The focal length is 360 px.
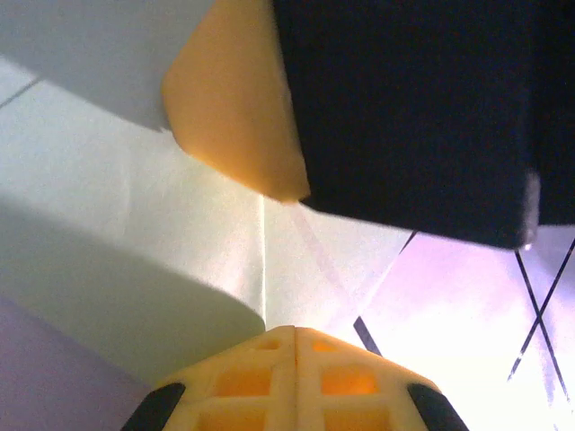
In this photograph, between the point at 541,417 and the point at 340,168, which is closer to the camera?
the point at 340,168

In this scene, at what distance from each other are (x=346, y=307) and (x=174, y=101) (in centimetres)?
7.6

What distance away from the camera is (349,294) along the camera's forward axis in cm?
11.0

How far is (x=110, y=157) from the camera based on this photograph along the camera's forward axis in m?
0.073

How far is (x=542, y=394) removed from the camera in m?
0.188

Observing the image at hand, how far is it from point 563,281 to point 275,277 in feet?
0.666

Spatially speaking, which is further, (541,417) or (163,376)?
(541,417)

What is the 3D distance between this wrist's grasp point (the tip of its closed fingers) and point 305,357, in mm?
20

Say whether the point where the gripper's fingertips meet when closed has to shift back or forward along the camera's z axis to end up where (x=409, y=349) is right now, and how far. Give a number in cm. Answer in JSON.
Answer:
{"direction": "forward", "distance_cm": 3.2}

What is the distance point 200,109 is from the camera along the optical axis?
6.4 centimetres

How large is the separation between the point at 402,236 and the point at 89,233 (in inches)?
3.81

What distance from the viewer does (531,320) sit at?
0.183m

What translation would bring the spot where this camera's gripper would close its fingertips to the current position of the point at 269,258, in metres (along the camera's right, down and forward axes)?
(-0.006, -0.023, 0.000)

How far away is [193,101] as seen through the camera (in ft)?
0.214

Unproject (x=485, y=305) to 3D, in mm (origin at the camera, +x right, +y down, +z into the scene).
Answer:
(89, 39, 157)

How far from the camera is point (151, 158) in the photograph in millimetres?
77

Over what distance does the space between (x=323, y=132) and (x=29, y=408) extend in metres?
0.072

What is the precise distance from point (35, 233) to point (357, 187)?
0.059 m

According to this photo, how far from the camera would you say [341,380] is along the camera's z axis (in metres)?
0.073

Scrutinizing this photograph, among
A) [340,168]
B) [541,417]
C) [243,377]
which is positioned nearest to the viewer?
[340,168]

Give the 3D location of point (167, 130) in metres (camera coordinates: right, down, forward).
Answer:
(-0.027, -0.020, 0.079)

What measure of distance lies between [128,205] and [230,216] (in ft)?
0.077

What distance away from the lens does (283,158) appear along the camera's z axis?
0.178 feet

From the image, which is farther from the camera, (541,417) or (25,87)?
(541,417)

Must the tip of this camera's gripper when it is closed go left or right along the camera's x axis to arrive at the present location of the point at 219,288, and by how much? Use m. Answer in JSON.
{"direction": "left", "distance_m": 0.017}

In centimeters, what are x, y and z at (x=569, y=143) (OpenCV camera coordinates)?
(4.1, -1.1, 5.0)

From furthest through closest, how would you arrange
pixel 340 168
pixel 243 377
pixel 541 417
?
pixel 541 417, pixel 243 377, pixel 340 168
